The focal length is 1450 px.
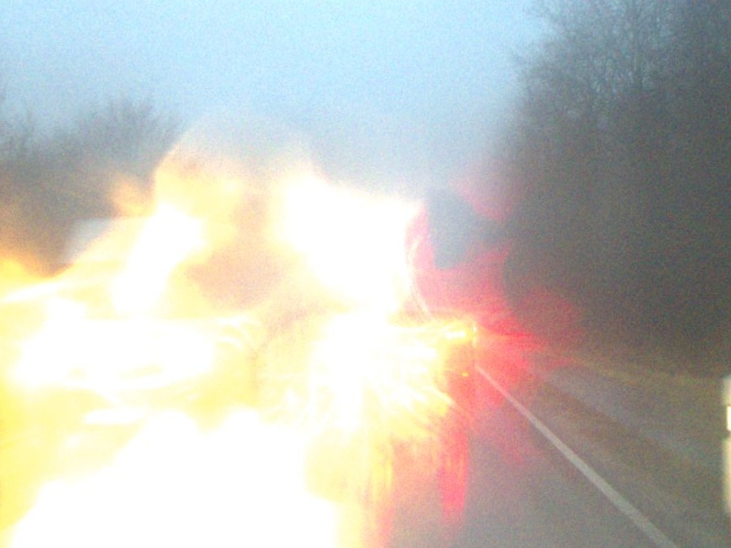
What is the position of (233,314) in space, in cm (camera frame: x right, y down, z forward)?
(-159, 47, 1767)

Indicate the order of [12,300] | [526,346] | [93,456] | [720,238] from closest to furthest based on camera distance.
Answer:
[93,456], [526,346], [12,300], [720,238]

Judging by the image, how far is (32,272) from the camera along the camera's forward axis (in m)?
35.9

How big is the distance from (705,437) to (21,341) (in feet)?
89.6

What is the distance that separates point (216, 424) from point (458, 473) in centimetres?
518

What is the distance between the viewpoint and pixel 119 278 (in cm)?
1861

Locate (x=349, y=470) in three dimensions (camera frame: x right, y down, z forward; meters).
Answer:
(-0.24, 2.73, 21.13)

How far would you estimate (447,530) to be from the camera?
68.8 feet

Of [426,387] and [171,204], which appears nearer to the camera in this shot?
[171,204]

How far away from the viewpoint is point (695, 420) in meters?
11.1

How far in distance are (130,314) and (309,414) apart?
4610 mm

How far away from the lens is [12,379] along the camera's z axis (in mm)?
35792

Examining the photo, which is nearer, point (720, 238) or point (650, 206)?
point (720, 238)

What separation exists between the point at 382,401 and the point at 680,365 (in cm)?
1038

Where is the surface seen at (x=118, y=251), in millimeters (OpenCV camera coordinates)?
(-3127, -263, 18663)

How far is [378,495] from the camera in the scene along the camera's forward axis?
21.1m

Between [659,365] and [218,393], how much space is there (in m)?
7.31

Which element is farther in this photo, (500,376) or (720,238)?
(720,238)

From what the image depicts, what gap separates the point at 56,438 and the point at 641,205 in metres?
47.1

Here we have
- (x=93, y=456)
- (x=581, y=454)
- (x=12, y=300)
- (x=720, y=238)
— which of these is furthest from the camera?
(x=720, y=238)

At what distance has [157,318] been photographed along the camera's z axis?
1742cm

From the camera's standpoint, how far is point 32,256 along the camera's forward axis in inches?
1412

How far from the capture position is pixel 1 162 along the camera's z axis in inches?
1400
